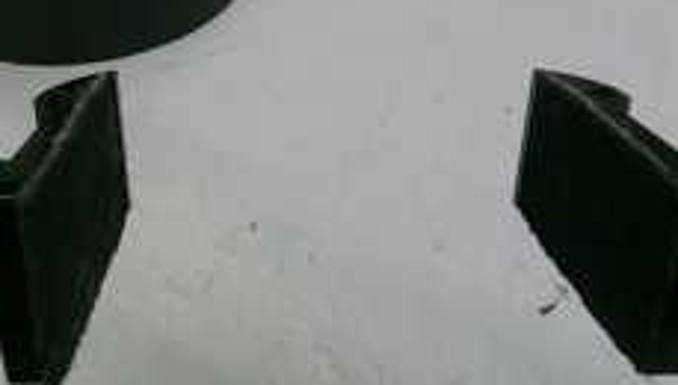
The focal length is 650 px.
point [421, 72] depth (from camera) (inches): 10
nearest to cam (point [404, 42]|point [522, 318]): point [522, 318]
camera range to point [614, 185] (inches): 4
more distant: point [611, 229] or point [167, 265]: point [167, 265]
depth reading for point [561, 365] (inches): 7
